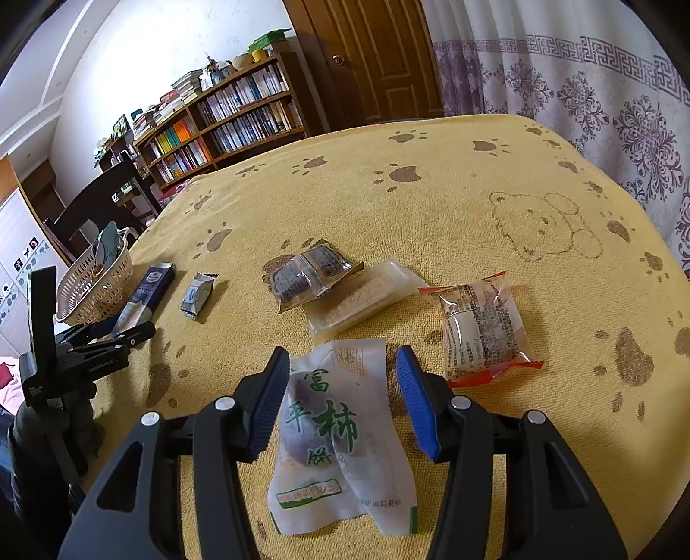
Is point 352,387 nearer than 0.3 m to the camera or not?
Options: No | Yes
Yes
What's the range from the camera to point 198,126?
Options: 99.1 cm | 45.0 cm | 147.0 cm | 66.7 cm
147.0 cm
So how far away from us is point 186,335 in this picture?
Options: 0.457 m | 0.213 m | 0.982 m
0.213 m
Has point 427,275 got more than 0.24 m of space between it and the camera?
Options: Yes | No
No
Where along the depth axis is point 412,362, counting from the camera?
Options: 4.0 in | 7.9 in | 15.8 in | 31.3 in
4.0 in
